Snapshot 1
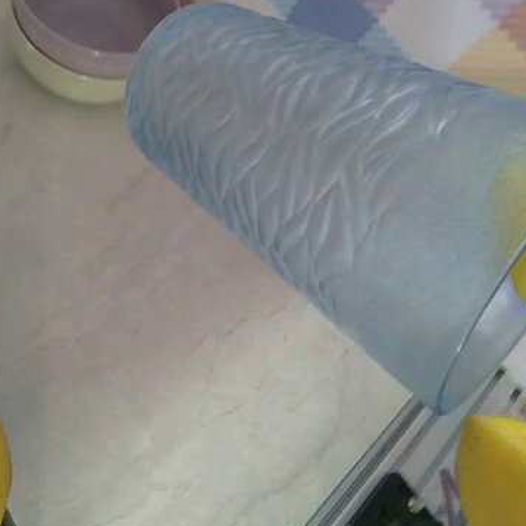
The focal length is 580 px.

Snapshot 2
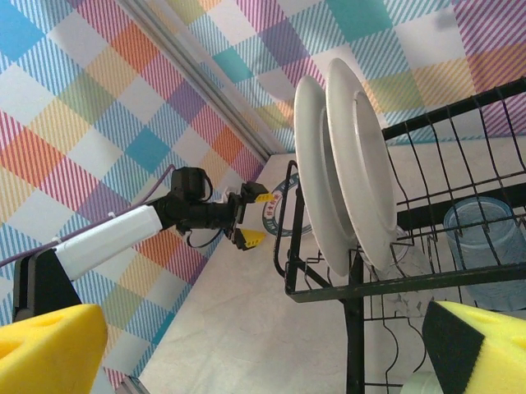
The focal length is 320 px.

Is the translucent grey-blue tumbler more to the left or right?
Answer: Right.
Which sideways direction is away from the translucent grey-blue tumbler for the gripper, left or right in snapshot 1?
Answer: Left.
